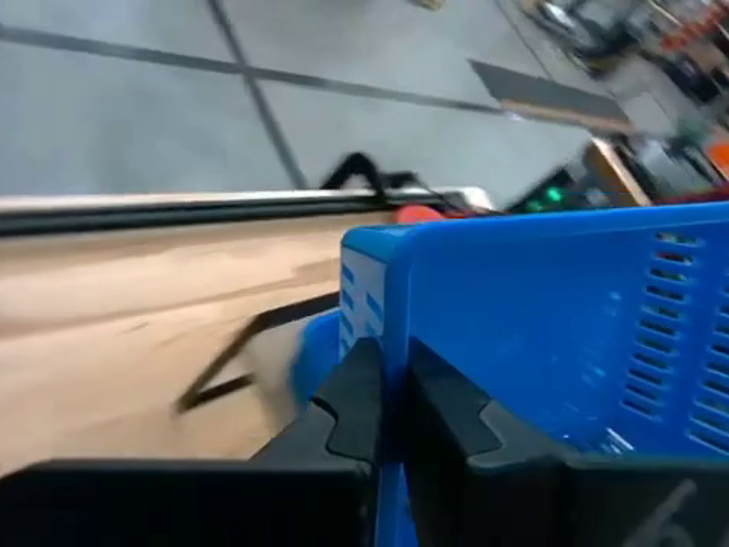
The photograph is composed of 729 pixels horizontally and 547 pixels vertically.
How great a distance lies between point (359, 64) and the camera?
2.766 m

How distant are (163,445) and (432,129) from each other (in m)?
2.685

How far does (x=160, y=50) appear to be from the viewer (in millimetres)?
1922

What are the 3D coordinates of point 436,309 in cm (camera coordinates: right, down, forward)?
(2.4, 1.2, 16.8)

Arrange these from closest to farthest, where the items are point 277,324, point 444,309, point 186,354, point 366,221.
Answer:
1. point 444,309
2. point 277,324
3. point 186,354
4. point 366,221

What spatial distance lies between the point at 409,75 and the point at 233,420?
9.648 ft

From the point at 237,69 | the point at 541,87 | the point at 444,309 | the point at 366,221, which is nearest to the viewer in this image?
the point at 444,309

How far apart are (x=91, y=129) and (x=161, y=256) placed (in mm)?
1336

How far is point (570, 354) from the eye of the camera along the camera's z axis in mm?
200

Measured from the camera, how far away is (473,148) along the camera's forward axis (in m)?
3.019

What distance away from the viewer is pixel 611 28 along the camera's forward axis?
16.689 feet

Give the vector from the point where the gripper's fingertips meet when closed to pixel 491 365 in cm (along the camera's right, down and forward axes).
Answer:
(4.1, 1.4, 7.5)

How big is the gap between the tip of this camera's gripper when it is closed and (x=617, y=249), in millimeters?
130

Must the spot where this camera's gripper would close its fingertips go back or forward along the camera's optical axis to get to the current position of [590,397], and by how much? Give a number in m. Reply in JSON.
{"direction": "forward", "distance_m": 0.100}

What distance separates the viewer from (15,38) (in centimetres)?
159.2

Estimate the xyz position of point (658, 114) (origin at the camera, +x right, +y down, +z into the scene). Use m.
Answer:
(2.952, -1.597, 5.031)

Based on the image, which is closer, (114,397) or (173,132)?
(114,397)

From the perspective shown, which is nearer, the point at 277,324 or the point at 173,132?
the point at 277,324

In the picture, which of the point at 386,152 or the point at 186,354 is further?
the point at 386,152

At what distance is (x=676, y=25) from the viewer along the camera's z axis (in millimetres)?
4736

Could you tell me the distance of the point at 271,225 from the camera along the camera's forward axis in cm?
61.7

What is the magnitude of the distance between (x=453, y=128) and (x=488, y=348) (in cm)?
301.0

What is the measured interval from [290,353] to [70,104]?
1640 mm

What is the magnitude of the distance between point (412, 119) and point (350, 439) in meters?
2.882

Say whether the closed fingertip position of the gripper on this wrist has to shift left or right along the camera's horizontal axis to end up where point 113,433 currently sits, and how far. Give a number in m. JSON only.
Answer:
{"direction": "left", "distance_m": 0.215}

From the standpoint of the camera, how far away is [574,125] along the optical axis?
4.285 metres

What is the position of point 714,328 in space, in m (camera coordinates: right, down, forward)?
(0.136, 0.022, 0.195)
